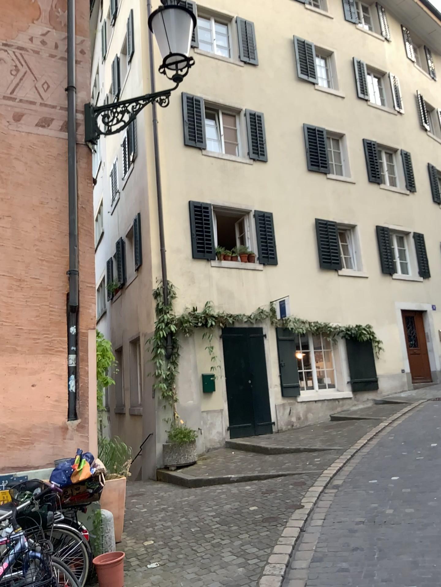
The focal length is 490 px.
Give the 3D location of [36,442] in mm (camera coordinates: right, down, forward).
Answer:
(-1560, 1275, 4168)

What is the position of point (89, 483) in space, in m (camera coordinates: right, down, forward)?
(-1.05, 1.53, 3.94)

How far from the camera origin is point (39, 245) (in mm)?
4488

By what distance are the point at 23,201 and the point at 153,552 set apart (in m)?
3.41

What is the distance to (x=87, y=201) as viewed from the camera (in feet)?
15.8

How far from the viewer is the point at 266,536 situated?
4523 millimetres

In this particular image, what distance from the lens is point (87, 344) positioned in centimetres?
448

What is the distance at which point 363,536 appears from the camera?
4.31m

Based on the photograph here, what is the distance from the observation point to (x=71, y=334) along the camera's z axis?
14.8ft

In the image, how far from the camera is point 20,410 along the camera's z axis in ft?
13.6

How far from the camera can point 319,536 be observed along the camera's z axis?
4410 mm

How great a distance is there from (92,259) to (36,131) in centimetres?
137

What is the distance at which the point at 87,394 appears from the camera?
4.42m

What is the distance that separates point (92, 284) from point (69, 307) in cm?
30

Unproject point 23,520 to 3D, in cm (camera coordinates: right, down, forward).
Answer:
(-133, 153, 331)
